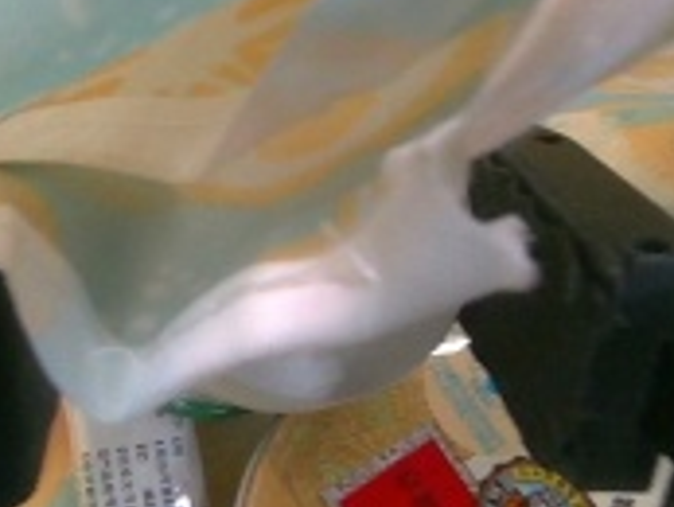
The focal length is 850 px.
Q1. So how far away from us is the spot at 235,466 in this picture? [cm] Return JSON.
A1. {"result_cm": 14}

Q2. The spot at 278,430 is how far from the camera? [cm] Return JSON.
A2. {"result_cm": 13}

Q3. Q: distance between the spot at 617,352 and the spot at 555,481? [cm] Return JSON.
A3. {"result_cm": 6}

Q4. Out of the spot at 313,481 and the spot at 617,352, which is closer in? Return JSON.
A4. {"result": "spot at 617,352"}

Q5. How far off is the spot at 329,501 from whoever took this picture? [cm] Return JSON.
A5. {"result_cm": 13}

